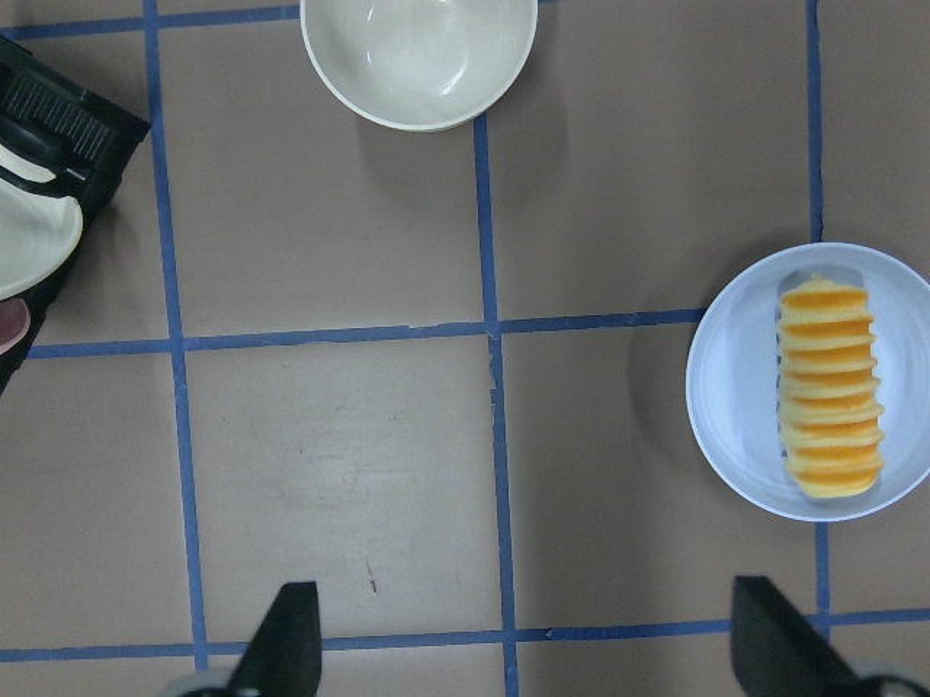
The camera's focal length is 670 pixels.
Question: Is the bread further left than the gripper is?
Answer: no

